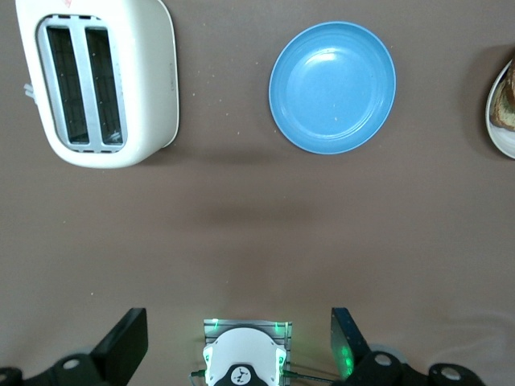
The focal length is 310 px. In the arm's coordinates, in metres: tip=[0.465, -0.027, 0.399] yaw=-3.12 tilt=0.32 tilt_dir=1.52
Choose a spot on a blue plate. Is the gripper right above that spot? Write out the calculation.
Blue plate: pixel (331, 92)
Going straight down, the gripper lands at: (258, 139)
Error right in the image ≈ 0.121 m
Error up in the image ≈ 0.076 m
Image right, in the arm's axes = (cos(yaw), sin(yaw)) = (cos(-3.12), sin(-3.12)) = (-1.000, -0.022)
Image up, in the arm's axes = (-sin(yaw), cos(yaw)) = (0.022, -1.000)
Move = error right · image right + error up · image up = 0.121 · (-1.000, -0.022) + 0.076 · (0.022, -1.000) = (-0.119, -0.079) m
New position = tip + move = (0.465, -0.027) + (-0.119, -0.079) = (0.346, -0.106) m
Length of the move = √((-0.119)² + (-0.079)²) = 0.143 m
Lined up (within 0.02 m)? 0.143 ≥ 0.02, so no
